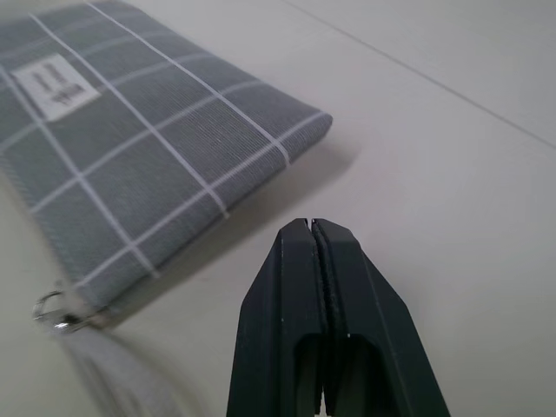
1. How long would a straight line from the spot at pixel (167,182) to the spot at pixel (125,109) be? In centimeters, please.
5.5cm
2. Would you say the spot at pixel (101,100) is behind the spot at pixel (180,323), depth-wise, from the camera's view?
yes
3. Give the depth of the spot at pixel (172,244) relative to the camera. In centimeters, please.
13.5cm
4. Tell me how far into the scene the spot at pixel (167,182) sits, measured from the camera. In centimeters, please.
14.4cm
5. I want to know how far the spot at pixel (167,69) is from the spot at pixel (172,244). In centimeters, please.
10.9cm
